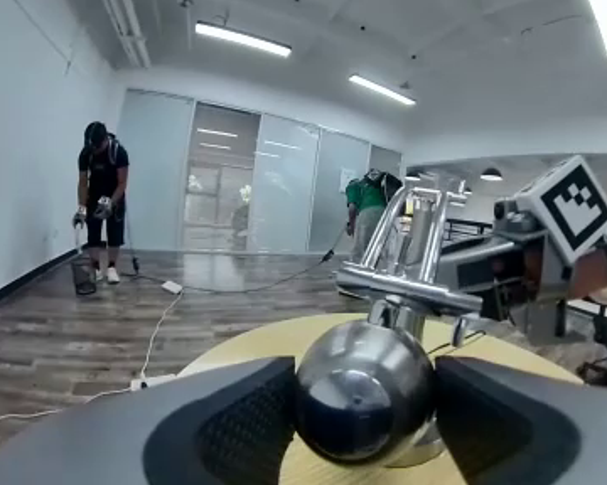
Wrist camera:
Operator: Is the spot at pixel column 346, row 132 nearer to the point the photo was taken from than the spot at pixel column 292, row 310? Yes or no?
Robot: no
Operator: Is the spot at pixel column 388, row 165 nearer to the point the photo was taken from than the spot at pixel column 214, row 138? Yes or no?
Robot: no
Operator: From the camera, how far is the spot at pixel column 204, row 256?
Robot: roughly 3.97m
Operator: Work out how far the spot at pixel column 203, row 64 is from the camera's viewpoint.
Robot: roughly 3.71m
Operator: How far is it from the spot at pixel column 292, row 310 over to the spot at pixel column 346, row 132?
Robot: roughly 3.85m
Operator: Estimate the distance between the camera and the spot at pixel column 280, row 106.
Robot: roughly 4.27m
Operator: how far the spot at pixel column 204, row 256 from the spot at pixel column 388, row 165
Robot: roughly 4.06m
